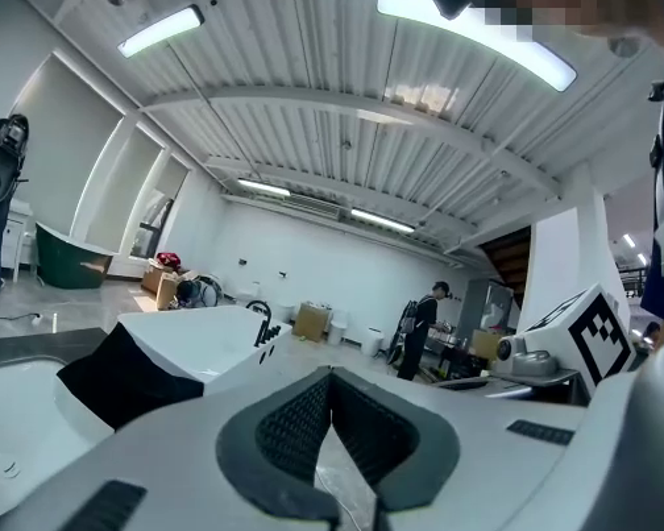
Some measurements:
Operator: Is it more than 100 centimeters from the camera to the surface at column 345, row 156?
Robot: Yes
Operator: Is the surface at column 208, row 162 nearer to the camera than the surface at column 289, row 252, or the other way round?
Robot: The surface at column 208, row 162
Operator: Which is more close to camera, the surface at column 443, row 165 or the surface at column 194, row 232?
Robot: The surface at column 443, row 165
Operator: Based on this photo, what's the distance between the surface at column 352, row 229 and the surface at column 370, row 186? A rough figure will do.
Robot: 144 centimeters
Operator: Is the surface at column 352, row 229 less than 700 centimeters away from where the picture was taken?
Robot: Yes
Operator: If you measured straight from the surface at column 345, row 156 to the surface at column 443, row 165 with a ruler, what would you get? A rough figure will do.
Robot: 135 centimeters
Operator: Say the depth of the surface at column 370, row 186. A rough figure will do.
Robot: 330 centimeters
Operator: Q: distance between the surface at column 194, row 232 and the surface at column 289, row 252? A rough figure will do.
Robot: 243 centimeters
